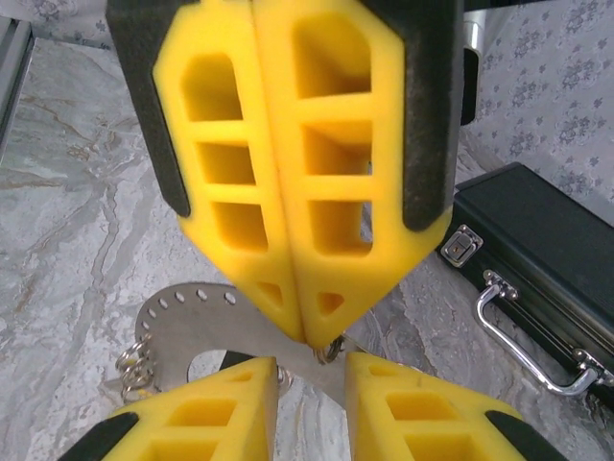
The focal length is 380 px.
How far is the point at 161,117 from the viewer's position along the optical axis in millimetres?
61

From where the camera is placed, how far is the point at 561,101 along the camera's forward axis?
606mm

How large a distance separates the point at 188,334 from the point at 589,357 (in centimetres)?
33.6

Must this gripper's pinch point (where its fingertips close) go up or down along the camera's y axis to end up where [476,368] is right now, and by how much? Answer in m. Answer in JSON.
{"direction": "down", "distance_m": 0.077}

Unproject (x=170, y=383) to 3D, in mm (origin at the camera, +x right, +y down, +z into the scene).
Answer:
(-51, 56, 137)

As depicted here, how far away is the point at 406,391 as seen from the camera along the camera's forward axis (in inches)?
2.81

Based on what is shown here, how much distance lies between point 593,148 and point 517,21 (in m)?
0.279

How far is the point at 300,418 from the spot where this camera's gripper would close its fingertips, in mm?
159

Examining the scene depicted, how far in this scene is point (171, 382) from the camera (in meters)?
0.136

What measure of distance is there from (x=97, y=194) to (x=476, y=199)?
35.1 cm

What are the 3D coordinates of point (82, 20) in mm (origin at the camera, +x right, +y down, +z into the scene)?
(-301, -281, 496)

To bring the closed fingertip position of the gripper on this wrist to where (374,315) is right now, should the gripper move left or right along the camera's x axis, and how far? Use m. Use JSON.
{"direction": "right", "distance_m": 0.054}

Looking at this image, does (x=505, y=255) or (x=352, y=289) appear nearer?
(x=352, y=289)

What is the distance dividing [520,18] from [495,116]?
171mm

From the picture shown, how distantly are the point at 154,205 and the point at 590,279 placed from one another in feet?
1.284

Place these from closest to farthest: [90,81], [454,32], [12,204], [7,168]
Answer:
1. [454,32]
2. [12,204]
3. [7,168]
4. [90,81]

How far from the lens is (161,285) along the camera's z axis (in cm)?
26.6

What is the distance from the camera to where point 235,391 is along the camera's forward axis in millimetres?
72

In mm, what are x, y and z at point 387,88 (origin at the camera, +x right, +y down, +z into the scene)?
(10, -18, 46)

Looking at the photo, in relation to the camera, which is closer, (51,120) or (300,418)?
(300,418)

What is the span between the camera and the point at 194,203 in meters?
0.068

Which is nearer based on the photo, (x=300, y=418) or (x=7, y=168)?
(x=300, y=418)

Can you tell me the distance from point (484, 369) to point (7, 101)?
1.632 ft

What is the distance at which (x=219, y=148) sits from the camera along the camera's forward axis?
6.4cm

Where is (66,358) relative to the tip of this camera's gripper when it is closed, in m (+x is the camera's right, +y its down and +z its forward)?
(-0.139, 0.038, 0.119)

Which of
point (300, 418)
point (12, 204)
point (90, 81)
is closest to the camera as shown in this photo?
point (300, 418)

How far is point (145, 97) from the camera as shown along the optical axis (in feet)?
0.200
